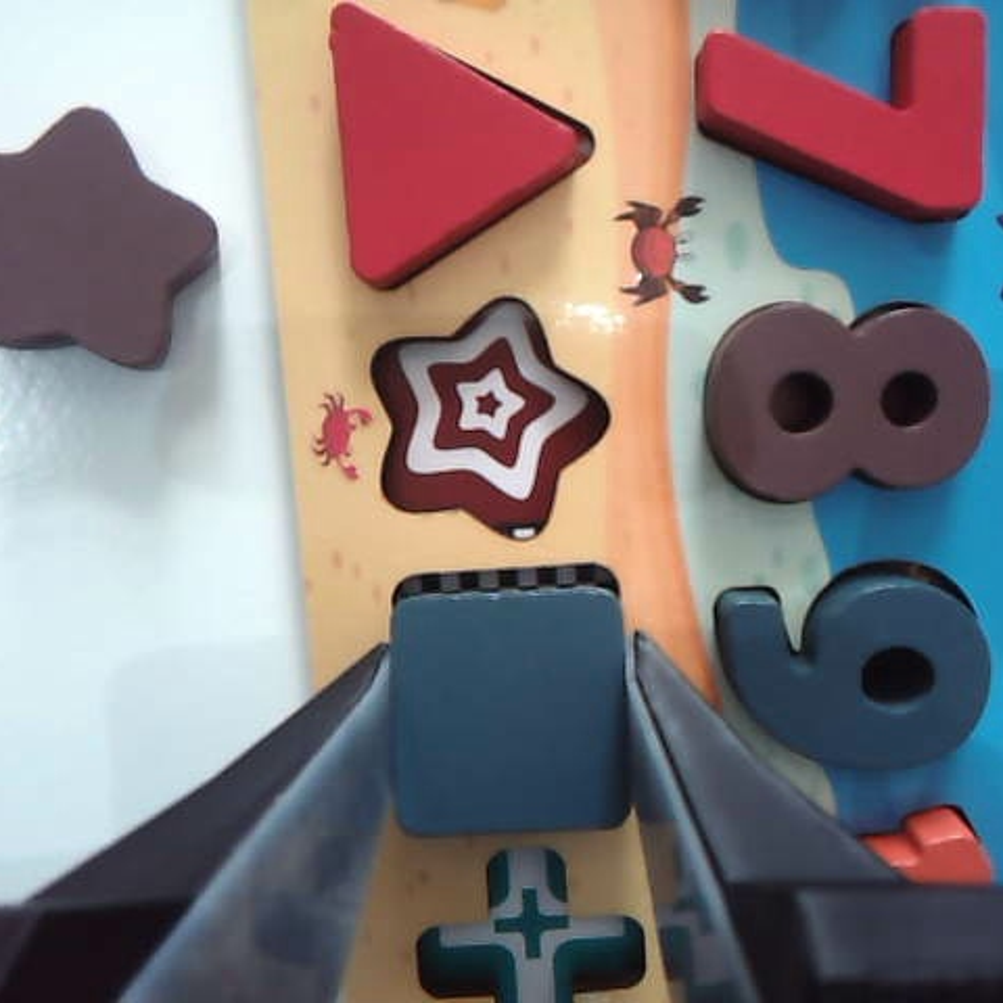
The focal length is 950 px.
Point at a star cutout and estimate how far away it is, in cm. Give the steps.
Pixel: (456, 458)
Endpoints: (384, 470), (589, 388)
Size in pixels = sqrt((589 - 384)^2 + (470 - 388)^2) = 221 px
Real size: about 3.1 cm
Distance from the camera = focal length * real size / size in pixels = 950 * 3.1 / 221 = 13.3 cm
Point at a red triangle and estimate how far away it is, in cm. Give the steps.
Pixel: (446, 147)
Endpoints: (359, 275), (469, 67)
Size in pixels = sqrt((469 - 359)^2 + (275 - 67)^2) = 235 px
Real size: about 2.9 cm
Distance from the camera = focal length * real size / size in pixels = 950 * 2.9 / 235 = 11.7 cm
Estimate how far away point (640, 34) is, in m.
0.125
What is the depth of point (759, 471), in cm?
12.6
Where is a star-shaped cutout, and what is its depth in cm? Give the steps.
Pixel: (84, 249)
Endpoints: (55, 125), (108, 357)
Size in pixels = sqrt((108 - 55)^2 + (357 - 125)^2) = 238 px
Real size: about 2.8 cm
Distance from the camera = focal length * real size / size in pixels = 950 * 2.8 / 238 = 11.2 cm
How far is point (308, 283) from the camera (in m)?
0.128
